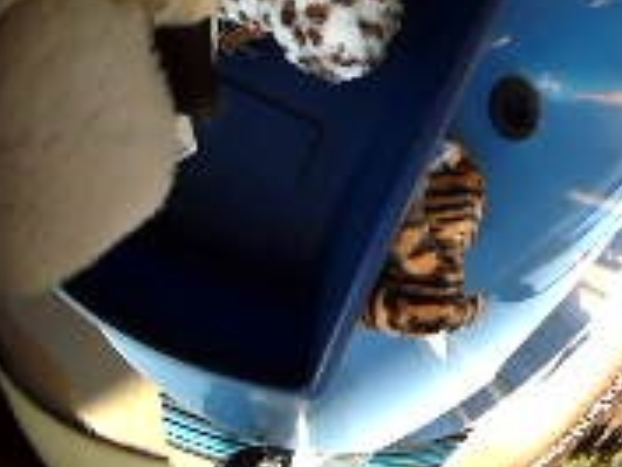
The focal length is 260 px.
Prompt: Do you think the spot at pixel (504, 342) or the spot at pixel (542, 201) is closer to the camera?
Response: the spot at pixel (542, 201)

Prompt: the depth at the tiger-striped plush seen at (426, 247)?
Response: approx. 0.149m

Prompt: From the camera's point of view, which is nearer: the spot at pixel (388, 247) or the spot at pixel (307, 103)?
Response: the spot at pixel (388, 247)

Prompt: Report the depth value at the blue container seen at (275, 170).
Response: approx. 0.218m

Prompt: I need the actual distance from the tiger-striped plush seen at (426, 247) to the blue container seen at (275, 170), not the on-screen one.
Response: approx. 0.132m

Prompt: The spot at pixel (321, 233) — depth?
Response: approx. 0.235m

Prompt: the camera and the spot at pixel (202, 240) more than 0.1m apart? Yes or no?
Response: yes

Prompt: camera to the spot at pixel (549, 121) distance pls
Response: approx. 0.197m

